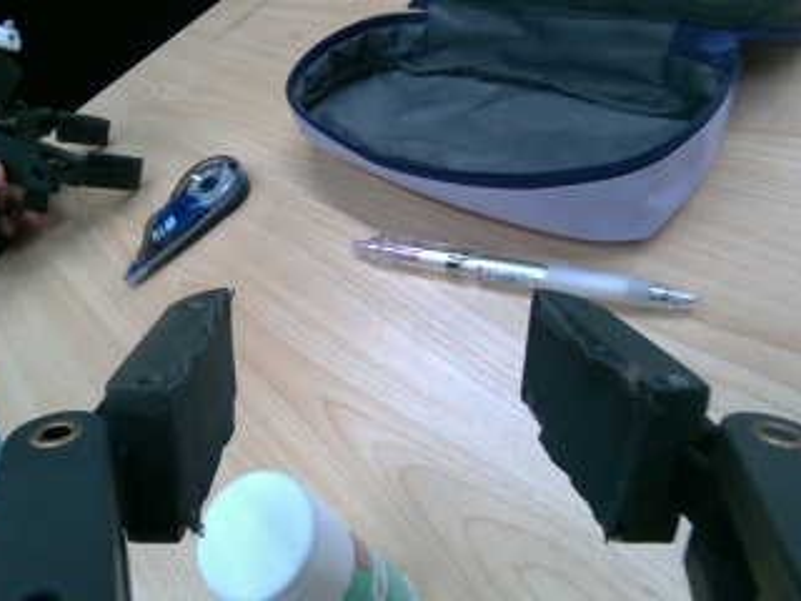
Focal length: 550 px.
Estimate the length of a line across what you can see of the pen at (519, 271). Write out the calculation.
True size: about 14.6 cm
Edges: (354, 242), (694, 302)
Size in the image = sqrt((694 - 354)^2 + (302 - 242)^2) = 345 px
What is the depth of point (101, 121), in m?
0.45
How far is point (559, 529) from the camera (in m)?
0.17
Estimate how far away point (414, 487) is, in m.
0.20
